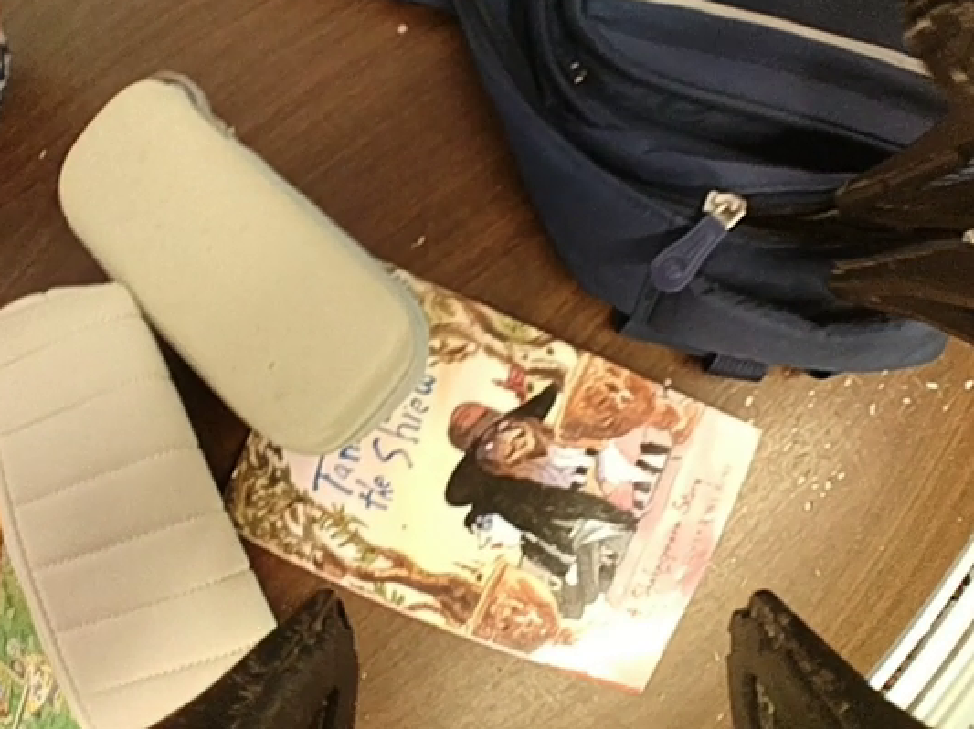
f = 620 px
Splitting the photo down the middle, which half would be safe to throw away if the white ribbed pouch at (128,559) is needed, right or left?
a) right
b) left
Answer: a
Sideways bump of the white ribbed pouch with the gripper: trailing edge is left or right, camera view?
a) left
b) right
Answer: b
